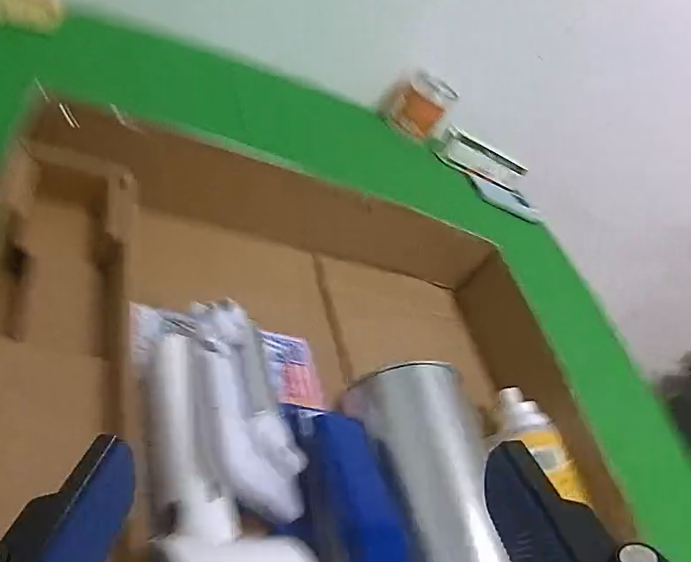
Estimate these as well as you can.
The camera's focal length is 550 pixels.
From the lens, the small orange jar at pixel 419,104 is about 89.0 centimeters away.
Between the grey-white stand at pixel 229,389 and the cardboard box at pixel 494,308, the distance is 36.1 centimeters.
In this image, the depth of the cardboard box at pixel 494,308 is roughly 53.4 centimeters.
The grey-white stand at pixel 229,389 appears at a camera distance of 23.5 centimeters.
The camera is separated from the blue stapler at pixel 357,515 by 22.5 centimeters.
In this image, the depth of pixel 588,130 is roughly 110.8 centimeters.
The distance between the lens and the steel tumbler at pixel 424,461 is 28.1 centimeters.
